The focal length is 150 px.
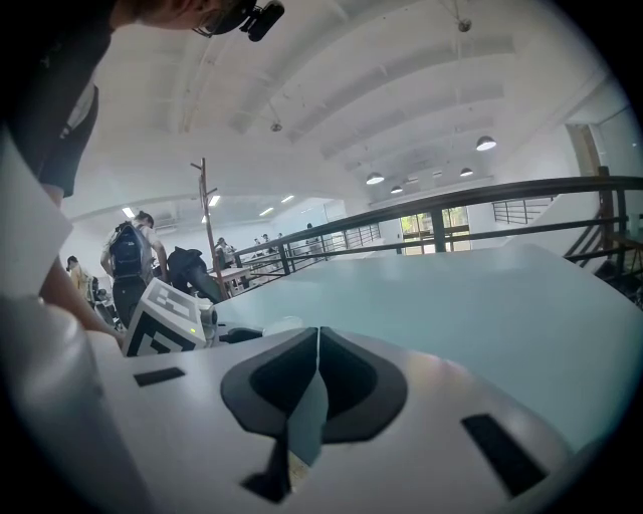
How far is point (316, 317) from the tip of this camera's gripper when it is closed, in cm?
28.4

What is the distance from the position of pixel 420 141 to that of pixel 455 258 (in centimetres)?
551.7

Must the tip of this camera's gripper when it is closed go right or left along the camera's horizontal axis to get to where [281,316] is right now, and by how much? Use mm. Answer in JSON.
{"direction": "left", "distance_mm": 105}

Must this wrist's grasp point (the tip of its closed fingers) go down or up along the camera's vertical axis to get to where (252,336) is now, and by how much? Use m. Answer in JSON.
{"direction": "down", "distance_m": 0.069}

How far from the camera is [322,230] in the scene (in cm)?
120.6

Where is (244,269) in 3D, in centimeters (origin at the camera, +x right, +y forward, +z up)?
(-97.1, 181.3, -19.3)

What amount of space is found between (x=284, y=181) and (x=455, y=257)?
4.44 m

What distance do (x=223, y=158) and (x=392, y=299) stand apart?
162.00 inches

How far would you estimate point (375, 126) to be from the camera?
3.39 meters

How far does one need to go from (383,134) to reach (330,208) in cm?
304.7

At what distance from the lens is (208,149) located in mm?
2441

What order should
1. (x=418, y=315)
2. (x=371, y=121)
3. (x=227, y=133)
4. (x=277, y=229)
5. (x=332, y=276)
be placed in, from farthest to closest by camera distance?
(x=277, y=229)
(x=371, y=121)
(x=227, y=133)
(x=332, y=276)
(x=418, y=315)

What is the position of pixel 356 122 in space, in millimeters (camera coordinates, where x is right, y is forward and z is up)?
(942, 3269, 3526)

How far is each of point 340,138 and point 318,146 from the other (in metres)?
0.70

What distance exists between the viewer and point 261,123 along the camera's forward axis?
8.619 ft

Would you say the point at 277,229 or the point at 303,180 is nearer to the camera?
the point at 303,180

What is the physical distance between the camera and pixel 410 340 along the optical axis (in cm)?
21.3

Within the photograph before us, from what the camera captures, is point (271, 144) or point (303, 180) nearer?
point (271, 144)

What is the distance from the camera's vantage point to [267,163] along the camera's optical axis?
3.54 m

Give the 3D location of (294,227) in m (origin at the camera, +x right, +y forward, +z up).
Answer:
(-0.965, 5.526, 1.002)

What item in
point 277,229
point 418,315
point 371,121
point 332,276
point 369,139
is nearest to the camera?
point 418,315

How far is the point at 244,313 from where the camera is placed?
472 millimetres

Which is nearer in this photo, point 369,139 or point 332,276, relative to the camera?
point 332,276

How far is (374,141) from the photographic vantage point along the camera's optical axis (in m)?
3.95

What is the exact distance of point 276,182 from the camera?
3.92 metres

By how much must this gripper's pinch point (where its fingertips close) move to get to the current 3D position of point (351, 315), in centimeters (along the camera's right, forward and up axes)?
(7.9, 23.8, -9.3)

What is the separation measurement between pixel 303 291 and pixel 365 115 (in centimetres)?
459.0
